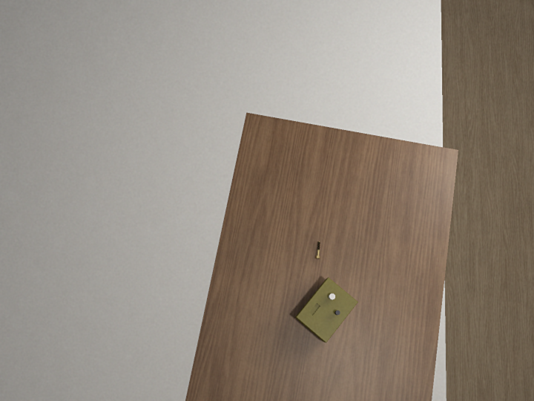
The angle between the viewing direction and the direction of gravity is 14 degrees.
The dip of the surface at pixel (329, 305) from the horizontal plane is 0 degrees.
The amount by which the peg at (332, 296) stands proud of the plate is 1.0 centimetres.
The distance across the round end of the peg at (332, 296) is 0.8 centimetres.
